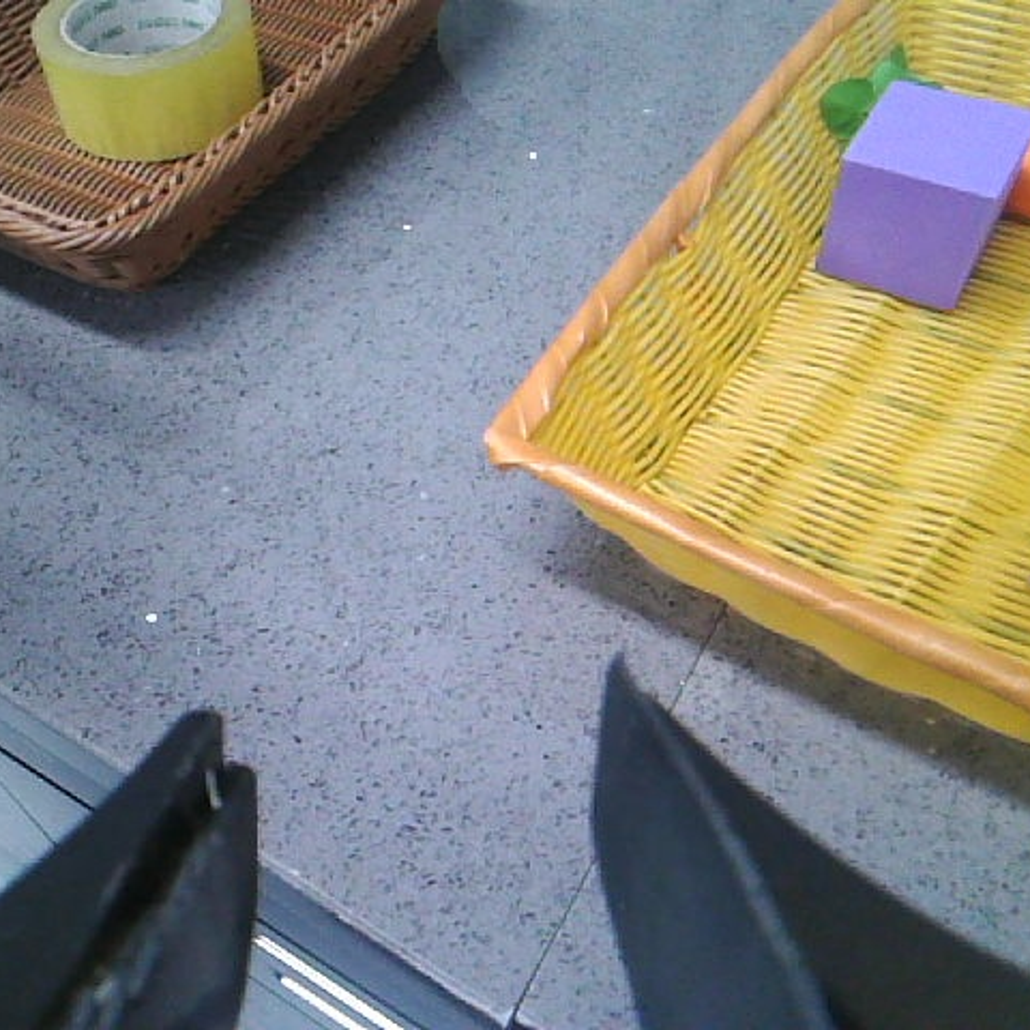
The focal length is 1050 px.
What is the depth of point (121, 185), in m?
0.533
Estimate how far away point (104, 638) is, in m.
0.381
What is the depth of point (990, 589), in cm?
35.9
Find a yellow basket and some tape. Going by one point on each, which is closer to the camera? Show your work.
Yellow basket: pixel (848, 460), depth ≈ 39.9 cm
Tape: pixel (149, 76), depth ≈ 50.3 cm
Comparison: 39.9 < 50.3
Closer: yellow basket
